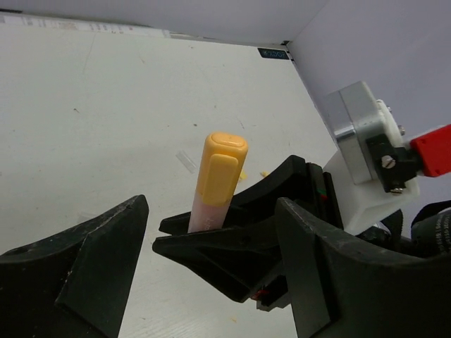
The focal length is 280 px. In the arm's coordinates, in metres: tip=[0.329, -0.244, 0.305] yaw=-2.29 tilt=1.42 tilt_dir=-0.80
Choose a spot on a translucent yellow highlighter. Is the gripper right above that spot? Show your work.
Translucent yellow highlighter: at (224, 154)
Where the gripper would land: (167, 235)
Gap right in the picture: about -0.001 m
Gap up in the picture: about 0.021 m
Picture right, in the arm's axes = (cos(yaw), sin(yaw)) = (cos(-2.29), sin(-2.29)) = (-0.659, -0.752)
Picture up, in the arm's axes = (-sin(yaw), cos(yaw)) = (0.752, -0.659)
Move = gap right * picture right + gap up * picture up = -0.001 * (-0.659, -0.752) + 0.021 * (0.752, -0.659) = (0.016, -0.013) m
New position = tip + move = (0.329, -0.244) + (0.016, -0.013) = (0.345, -0.257) m
Length of the move = sqrt(0.016^2 + (-0.013)^2) = 0.021 m
Lined up (within 0.02 m)? 0.021 >= 0.02, so no
